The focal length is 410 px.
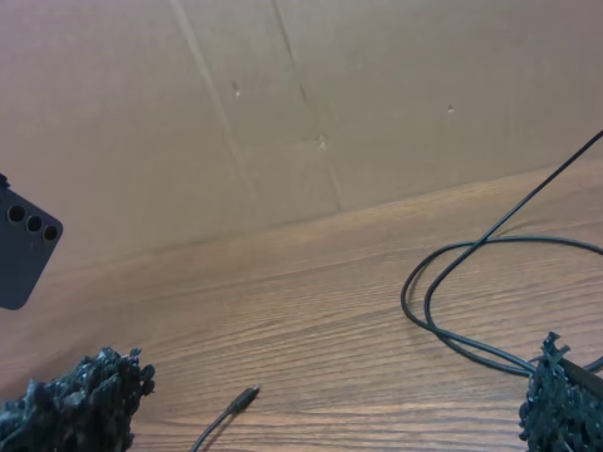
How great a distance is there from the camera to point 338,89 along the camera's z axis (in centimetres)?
57.6

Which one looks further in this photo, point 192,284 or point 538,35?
point 192,284

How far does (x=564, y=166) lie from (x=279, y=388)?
1.478 ft

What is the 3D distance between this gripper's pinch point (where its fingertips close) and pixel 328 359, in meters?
0.289

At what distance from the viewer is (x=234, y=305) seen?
1.702 ft

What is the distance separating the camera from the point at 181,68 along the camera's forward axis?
2.050ft

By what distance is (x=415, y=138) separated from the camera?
0.577 m

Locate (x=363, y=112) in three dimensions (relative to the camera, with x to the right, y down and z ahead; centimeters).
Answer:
(9.1, -16.4, 58.1)

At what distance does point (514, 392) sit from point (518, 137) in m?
0.388

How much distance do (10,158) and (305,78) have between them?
58.4 centimetres

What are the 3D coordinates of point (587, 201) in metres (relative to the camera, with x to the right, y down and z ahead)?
(0.328, -0.028, 0.438)

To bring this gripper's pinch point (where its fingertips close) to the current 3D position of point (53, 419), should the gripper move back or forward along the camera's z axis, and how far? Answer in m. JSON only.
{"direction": "back", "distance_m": 0.023}

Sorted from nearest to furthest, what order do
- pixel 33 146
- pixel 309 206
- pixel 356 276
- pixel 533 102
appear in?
pixel 356 276, pixel 533 102, pixel 309 206, pixel 33 146

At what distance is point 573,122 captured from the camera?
0.510 meters

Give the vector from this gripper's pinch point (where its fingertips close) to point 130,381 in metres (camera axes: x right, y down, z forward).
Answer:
(-0.047, 0.001, 0.001)

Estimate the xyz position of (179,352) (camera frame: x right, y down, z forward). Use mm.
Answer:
(-136, 141, 469)

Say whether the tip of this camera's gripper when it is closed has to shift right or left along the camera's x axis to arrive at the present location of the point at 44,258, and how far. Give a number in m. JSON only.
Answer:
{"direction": "left", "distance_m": 0.210}

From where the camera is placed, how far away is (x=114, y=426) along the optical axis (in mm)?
89

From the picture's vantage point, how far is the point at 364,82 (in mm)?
561

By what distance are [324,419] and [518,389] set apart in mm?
144

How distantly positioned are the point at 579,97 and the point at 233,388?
0.541 meters

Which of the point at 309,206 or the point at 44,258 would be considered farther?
the point at 309,206

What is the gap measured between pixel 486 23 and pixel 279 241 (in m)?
0.416

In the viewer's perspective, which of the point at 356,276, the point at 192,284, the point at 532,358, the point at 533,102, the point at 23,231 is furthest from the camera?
the point at 192,284

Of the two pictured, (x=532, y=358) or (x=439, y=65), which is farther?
(x=439, y=65)

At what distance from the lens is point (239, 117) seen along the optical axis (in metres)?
0.635

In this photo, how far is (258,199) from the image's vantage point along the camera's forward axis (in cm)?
69.1
